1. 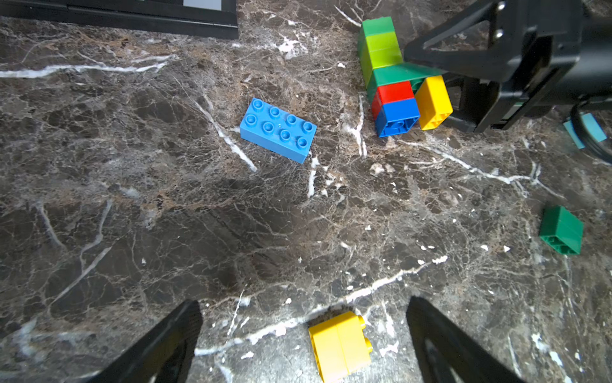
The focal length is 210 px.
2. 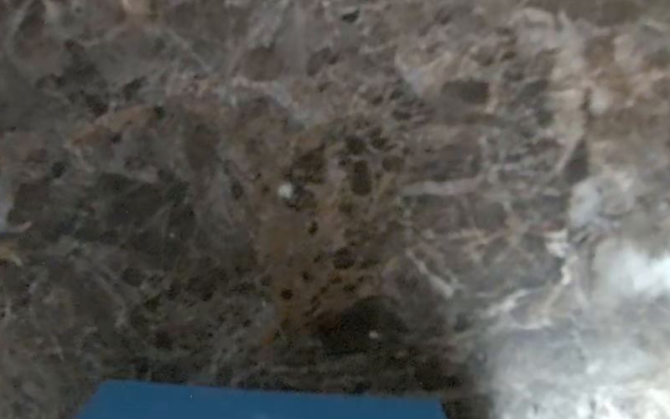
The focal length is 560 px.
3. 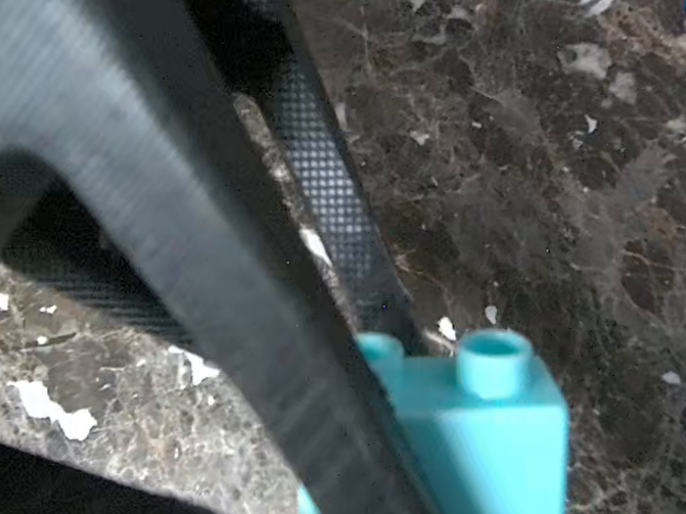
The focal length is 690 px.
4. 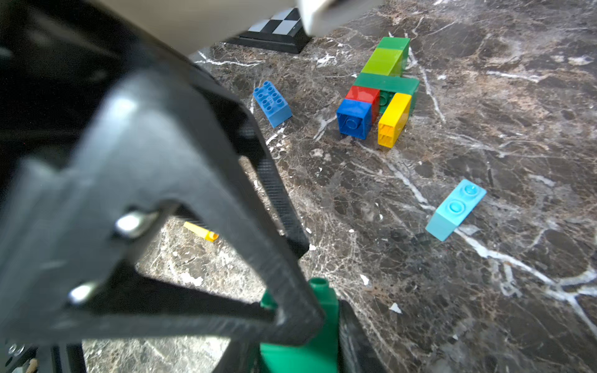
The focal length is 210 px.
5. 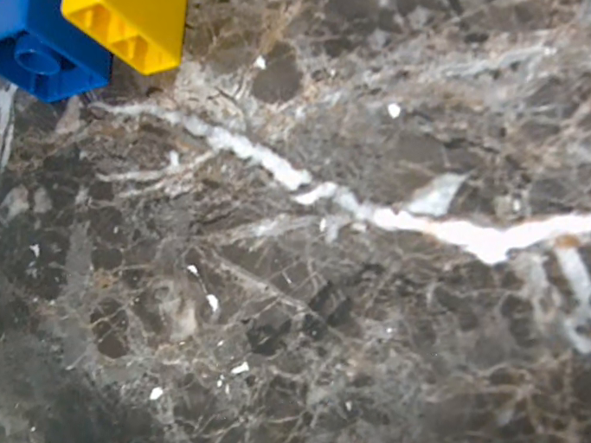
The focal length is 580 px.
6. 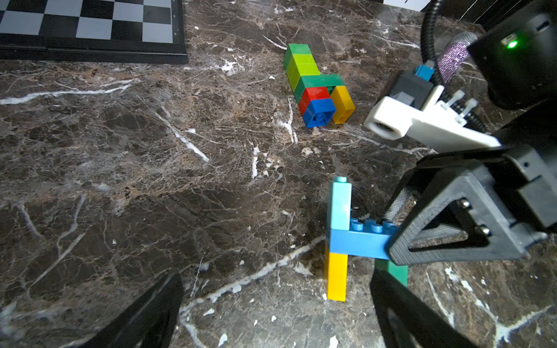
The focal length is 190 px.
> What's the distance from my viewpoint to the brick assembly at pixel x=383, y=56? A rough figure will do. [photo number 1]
~23 cm
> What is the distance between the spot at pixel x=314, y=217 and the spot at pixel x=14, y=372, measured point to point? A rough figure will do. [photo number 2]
~6 cm
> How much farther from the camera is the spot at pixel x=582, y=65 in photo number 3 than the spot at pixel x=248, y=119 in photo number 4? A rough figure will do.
11 cm
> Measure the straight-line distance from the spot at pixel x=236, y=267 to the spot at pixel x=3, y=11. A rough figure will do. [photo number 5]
~10 cm
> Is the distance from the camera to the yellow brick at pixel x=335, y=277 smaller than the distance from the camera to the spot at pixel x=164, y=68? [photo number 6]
Yes
